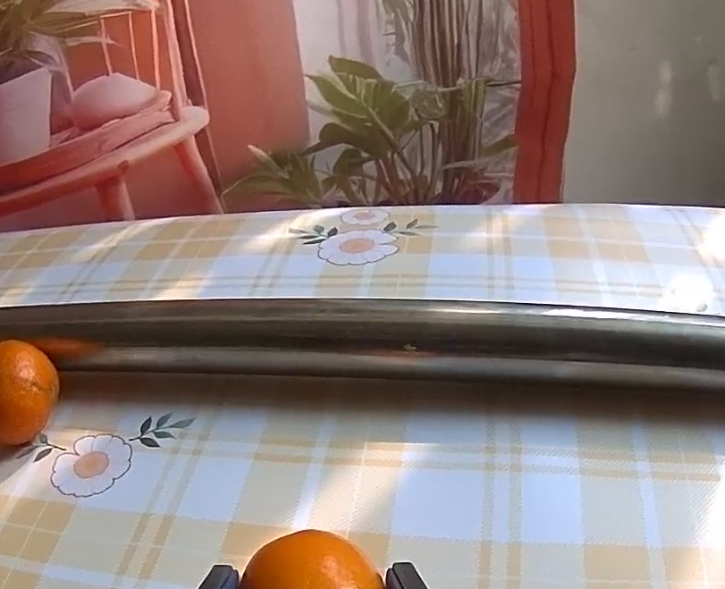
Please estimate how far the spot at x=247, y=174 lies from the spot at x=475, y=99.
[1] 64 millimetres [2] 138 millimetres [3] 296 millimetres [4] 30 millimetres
[3]
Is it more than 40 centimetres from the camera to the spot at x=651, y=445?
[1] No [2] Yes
[1]
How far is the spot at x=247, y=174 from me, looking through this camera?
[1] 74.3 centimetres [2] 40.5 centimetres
[1]
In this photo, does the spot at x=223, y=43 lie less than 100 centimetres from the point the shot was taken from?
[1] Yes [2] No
[1]
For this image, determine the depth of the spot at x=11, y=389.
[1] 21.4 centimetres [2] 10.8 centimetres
[1]
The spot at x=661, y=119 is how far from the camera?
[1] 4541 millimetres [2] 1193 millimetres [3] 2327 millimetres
[2]
